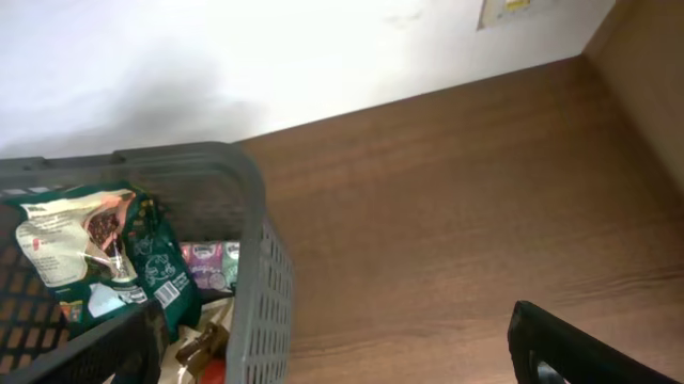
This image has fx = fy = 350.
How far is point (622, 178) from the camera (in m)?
0.55
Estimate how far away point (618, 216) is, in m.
0.53
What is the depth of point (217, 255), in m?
0.50
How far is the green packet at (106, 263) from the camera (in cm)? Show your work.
Physical span ≈ 17.1 cm
Edge pixels: (49, 288), (173, 235)
Span in the image = sqrt((173 - 49)^2 + (288 - 235)^2) = 135 px
Depth = focal length * physical span / span in the image = 350 * 17.1 / 135 = 44.3 cm
